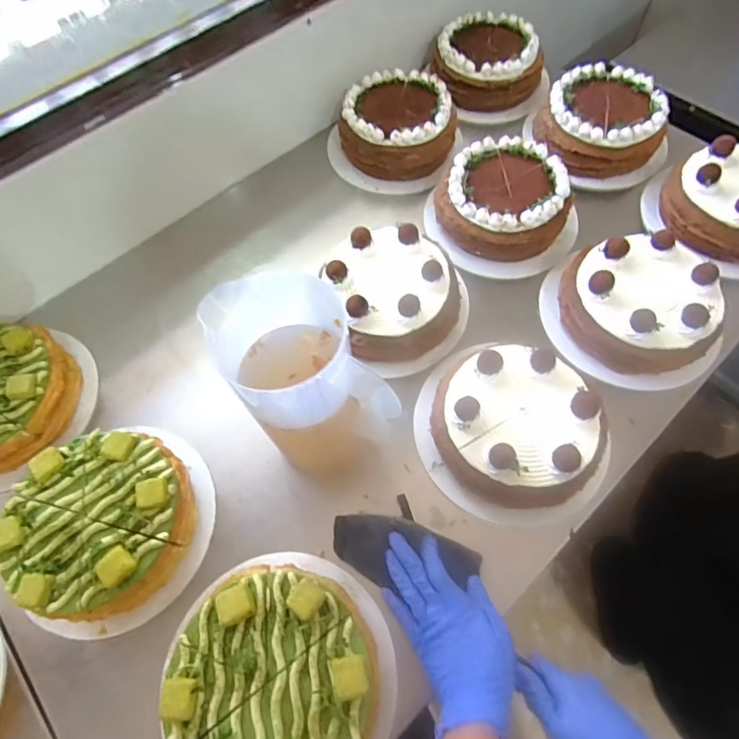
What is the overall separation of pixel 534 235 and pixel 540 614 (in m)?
0.892

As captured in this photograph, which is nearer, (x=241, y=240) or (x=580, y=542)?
(x=241, y=240)

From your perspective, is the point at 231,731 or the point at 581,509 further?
the point at 581,509

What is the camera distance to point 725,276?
58.7cm

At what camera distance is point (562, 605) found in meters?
1.092

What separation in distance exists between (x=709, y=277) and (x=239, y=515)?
0.587 m

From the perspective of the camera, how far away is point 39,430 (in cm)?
51.4

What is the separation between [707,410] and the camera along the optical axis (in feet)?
4.174

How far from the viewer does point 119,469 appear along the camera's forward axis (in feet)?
1.525

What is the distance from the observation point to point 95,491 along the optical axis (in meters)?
0.462

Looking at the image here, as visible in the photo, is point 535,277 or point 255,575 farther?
point 535,277

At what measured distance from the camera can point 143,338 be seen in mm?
615

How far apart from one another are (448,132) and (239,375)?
1.645ft

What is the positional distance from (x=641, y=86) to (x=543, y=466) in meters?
0.614

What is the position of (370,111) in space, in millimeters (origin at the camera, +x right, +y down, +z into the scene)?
(1, -381, 682)

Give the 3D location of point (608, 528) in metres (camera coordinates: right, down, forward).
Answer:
(0.586, 0.390, 1.132)

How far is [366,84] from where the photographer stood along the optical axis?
27.99 inches

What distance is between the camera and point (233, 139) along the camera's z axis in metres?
0.715

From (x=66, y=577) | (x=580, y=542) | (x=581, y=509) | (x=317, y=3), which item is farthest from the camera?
(x=580, y=542)

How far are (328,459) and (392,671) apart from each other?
0.211 metres

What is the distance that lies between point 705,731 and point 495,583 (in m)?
0.601

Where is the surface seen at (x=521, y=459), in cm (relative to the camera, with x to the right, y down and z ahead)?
(14.9, 8.8, 45.2)

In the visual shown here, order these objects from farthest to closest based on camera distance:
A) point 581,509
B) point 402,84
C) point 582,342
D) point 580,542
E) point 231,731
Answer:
point 580,542 → point 402,84 → point 582,342 → point 581,509 → point 231,731
